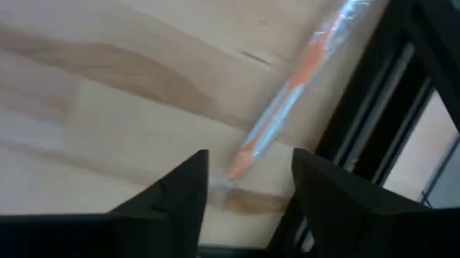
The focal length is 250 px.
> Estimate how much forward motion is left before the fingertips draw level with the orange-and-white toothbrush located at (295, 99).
It's 0.083 meters.
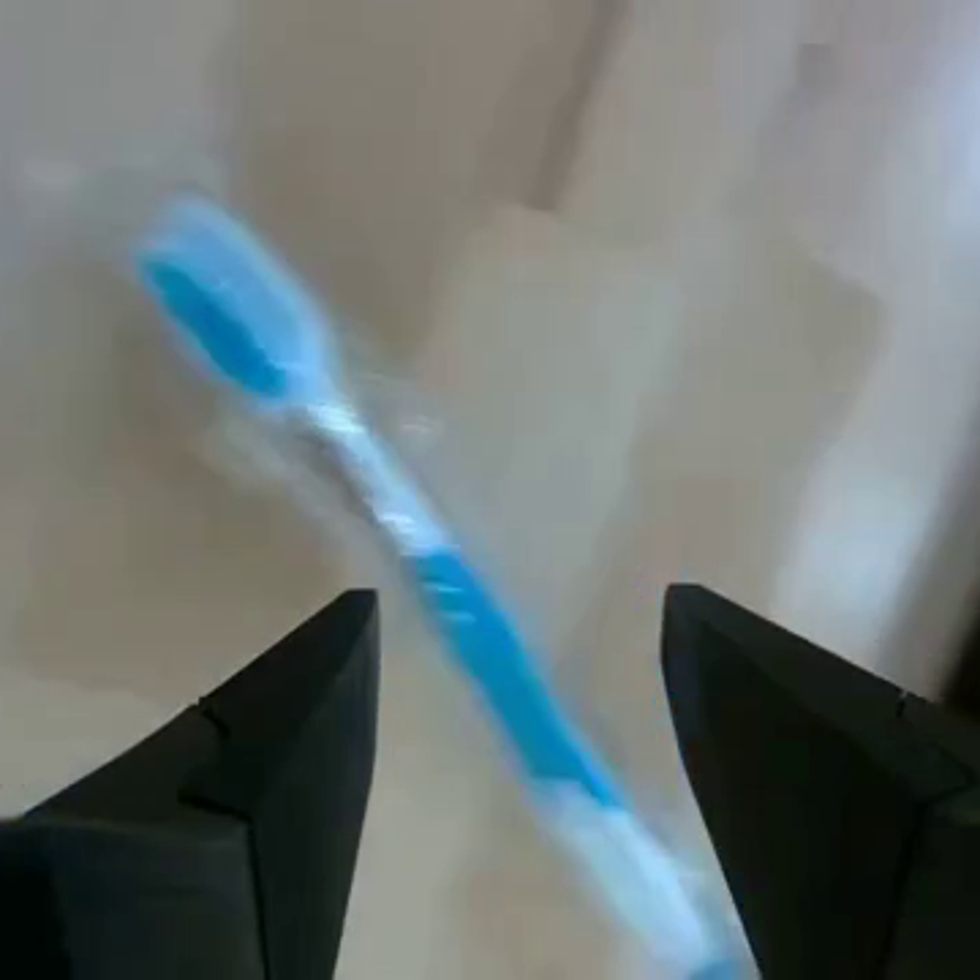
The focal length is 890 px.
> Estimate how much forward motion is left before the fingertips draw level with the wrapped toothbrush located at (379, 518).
It's 0.042 meters.
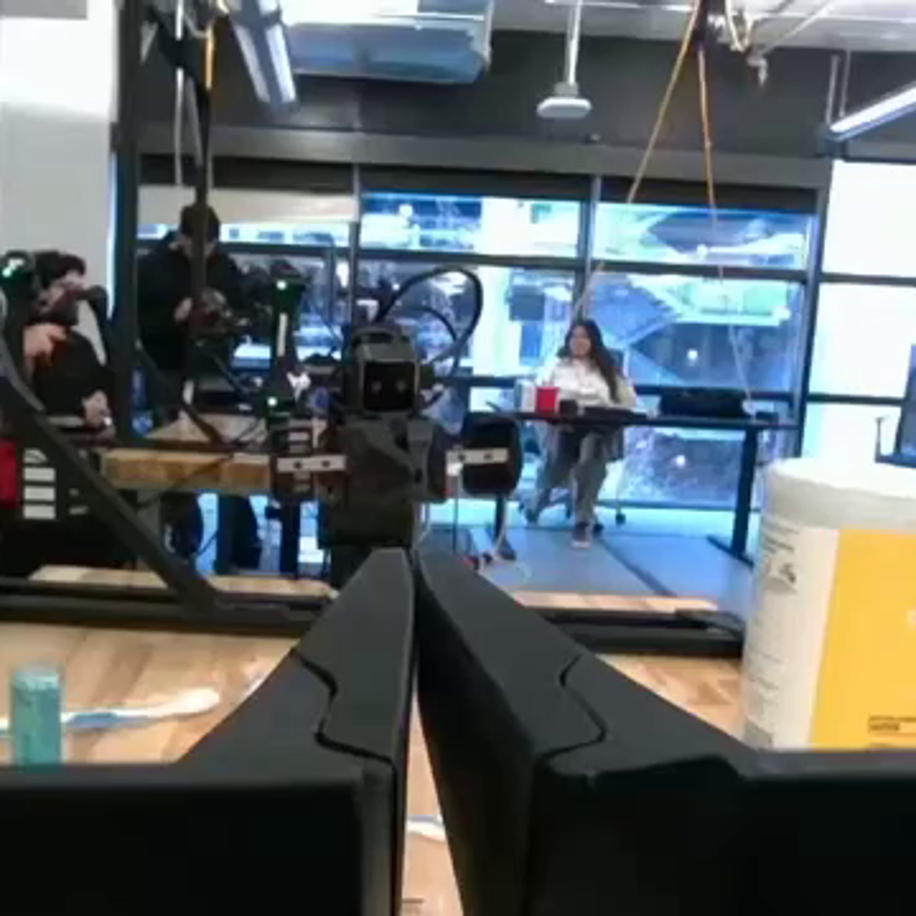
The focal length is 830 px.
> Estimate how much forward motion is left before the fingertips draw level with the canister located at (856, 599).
It's 0.304 meters.
